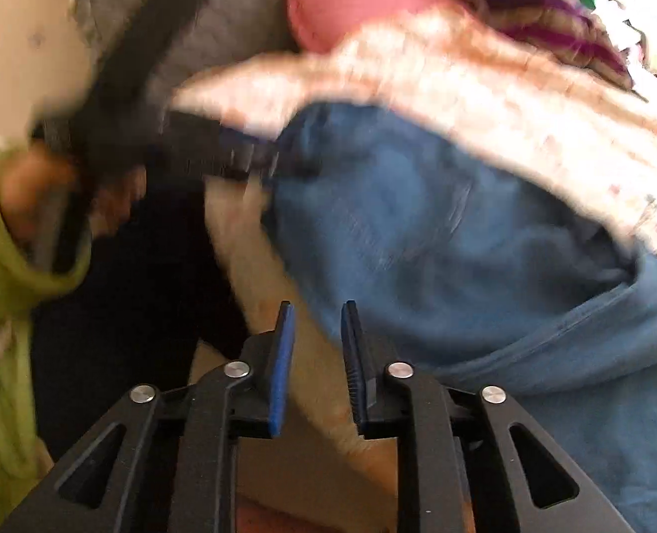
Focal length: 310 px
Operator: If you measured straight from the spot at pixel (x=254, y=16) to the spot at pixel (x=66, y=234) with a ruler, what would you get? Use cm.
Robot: 57.8 cm
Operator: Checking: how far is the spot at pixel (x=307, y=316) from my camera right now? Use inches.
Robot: 7.6 in
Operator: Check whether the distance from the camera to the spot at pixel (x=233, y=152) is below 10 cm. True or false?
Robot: False
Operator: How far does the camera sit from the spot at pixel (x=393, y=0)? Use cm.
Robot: 43.0 cm
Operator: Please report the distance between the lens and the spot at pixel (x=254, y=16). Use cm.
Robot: 45.2 cm
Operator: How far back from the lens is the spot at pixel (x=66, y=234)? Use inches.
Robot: 5.5 in
